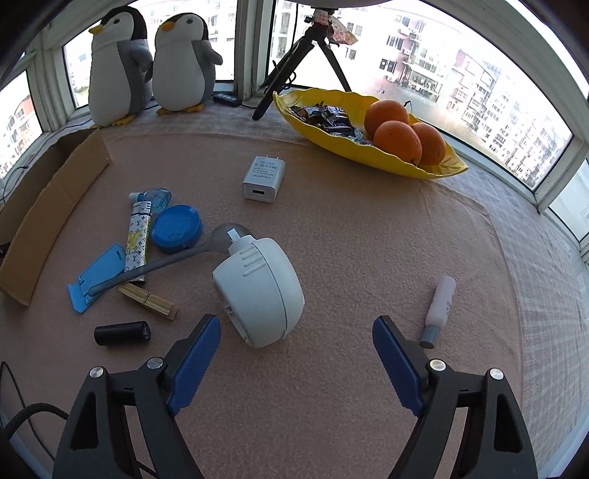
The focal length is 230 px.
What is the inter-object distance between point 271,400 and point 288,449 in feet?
0.134

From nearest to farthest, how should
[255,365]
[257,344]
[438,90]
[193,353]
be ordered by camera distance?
1. [193,353]
2. [257,344]
3. [255,365]
4. [438,90]

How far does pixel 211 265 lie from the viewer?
0.599ft

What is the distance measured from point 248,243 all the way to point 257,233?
0.058 meters

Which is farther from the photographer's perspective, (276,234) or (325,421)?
(276,234)

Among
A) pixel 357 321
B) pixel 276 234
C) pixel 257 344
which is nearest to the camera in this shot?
pixel 257 344

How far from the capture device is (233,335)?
15.6cm

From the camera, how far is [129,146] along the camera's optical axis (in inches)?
10.38

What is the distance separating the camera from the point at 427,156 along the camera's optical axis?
27.0cm

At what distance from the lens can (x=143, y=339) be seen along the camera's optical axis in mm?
133

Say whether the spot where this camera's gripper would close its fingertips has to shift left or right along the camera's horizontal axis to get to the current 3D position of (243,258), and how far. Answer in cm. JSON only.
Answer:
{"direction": "left", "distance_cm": 3.2}

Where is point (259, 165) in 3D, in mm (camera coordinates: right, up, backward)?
(-37, 93, -221)

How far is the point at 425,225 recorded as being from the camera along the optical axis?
24.0 cm

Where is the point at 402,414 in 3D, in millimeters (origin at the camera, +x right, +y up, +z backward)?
(85, -126, -133)

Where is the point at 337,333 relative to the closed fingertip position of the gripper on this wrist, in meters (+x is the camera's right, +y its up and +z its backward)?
(0.031, -0.023, -0.037)

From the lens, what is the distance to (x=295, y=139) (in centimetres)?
29.8

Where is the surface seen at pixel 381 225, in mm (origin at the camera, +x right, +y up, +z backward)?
(92, 32, -229)

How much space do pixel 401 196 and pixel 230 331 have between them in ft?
0.812

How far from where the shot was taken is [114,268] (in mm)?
162

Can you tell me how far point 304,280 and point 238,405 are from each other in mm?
111

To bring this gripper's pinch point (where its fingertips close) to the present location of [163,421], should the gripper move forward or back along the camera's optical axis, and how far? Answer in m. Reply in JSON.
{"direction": "back", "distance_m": 0.085}

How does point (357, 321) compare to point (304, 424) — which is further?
point (357, 321)

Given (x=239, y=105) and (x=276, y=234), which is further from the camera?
(x=239, y=105)

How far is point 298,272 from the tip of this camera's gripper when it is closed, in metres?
0.064

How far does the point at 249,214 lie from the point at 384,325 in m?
0.162

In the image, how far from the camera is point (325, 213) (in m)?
0.227

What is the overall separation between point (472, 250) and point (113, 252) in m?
0.414
